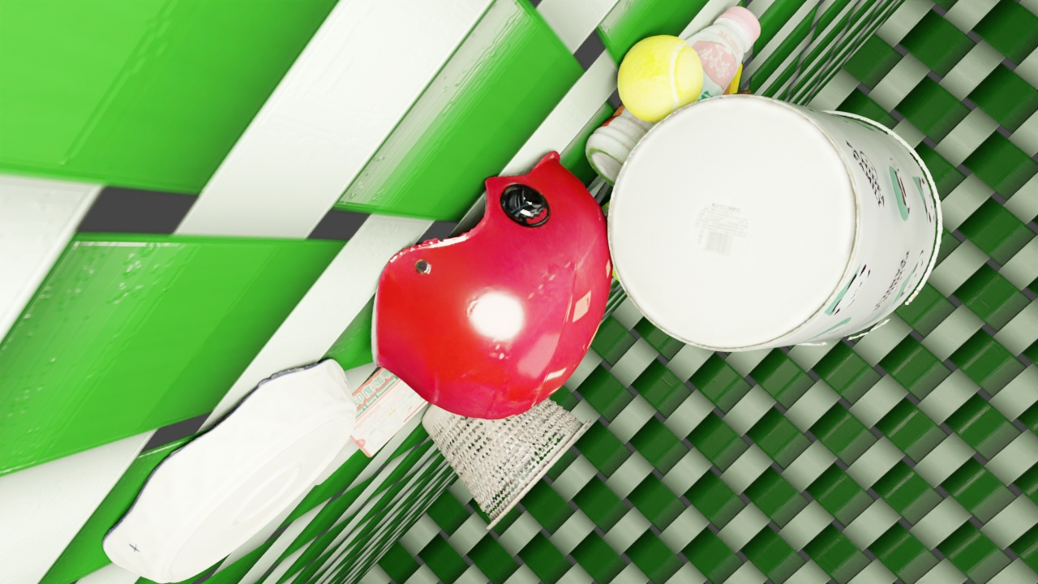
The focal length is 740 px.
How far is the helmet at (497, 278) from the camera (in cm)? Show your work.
Edges: (377, 364), (588, 190)
Physical size: about 22.5 cm
Size in pixels = sqrt((588 - 377)^2 + (364 - 190)^2) = 273 px
Distance from the camera = focal length * physical size / size in pixels = 740 * 22.5 / 273 = 61.0 cm
